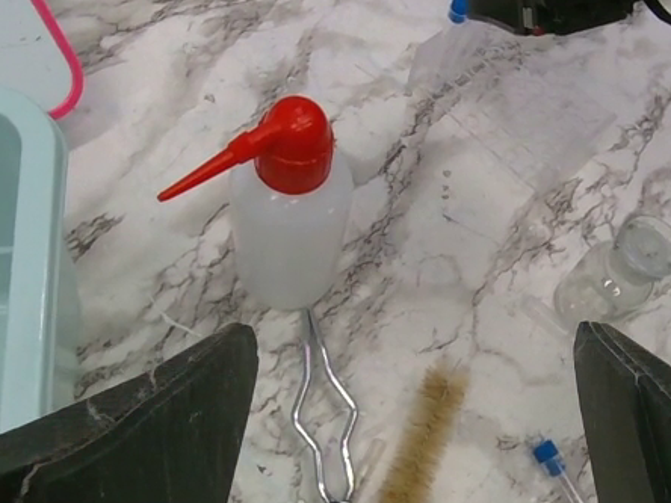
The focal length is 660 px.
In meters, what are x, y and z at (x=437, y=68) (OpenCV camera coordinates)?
(0.078, -0.138, 0.488)

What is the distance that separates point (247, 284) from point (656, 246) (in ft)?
0.754

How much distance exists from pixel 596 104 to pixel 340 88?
0.200 metres

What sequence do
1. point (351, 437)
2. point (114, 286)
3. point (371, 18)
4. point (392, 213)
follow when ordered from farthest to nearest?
point (371, 18)
point (392, 213)
point (114, 286)
point (351, 437)

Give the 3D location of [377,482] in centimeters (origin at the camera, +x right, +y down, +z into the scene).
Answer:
(2.3, 12.5, 35.3)

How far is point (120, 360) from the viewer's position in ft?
1.227

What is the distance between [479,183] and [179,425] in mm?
367

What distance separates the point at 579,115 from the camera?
48.3cm

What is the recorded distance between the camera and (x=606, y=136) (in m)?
0.476

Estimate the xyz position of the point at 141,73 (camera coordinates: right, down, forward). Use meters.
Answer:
(-0.125, -0.118, 0.461)

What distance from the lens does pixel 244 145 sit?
0.272 m

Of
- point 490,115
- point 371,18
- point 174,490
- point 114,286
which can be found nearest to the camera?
point 174,490

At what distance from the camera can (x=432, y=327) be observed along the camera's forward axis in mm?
396

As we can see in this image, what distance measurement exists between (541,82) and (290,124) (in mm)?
297

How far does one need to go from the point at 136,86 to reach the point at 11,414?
28.7 cm

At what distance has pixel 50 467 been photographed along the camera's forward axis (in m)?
0.077

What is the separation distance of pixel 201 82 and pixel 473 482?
0.312m

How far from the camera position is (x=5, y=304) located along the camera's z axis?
1.237 ft

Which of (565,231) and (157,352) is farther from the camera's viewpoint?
(565,231)

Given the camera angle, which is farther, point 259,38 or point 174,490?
point 259,38

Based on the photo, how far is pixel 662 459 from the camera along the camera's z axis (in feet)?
0.282

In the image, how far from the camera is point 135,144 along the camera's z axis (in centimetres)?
43.6

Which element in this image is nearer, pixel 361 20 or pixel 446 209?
pixel 446 209
